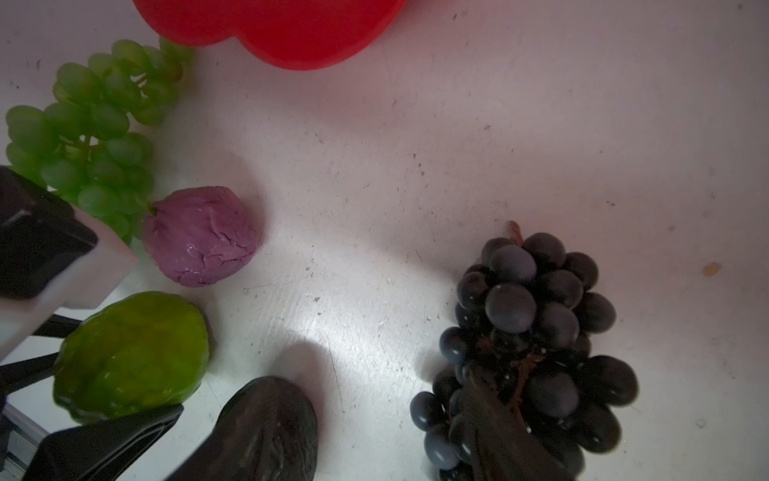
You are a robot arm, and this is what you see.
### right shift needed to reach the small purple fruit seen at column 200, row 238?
no

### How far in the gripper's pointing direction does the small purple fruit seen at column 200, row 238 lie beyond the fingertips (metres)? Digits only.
0.069

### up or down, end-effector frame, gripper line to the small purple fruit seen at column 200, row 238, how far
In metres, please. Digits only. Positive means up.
0.023

